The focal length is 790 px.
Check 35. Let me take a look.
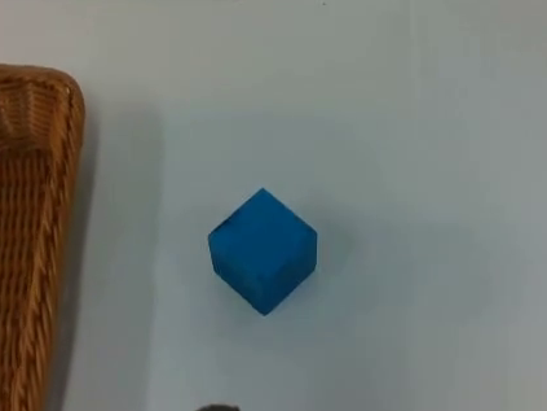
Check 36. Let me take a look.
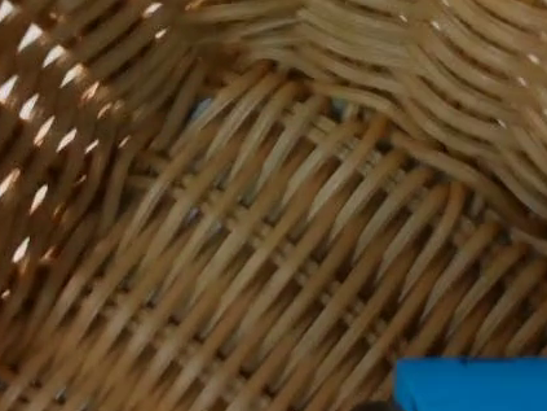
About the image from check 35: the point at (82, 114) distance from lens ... 52.7 cm
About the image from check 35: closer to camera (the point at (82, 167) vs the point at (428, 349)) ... The point at (428, 349)
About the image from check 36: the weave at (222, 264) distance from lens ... 14.9 cm
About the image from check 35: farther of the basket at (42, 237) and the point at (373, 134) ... The point at (373, 134)
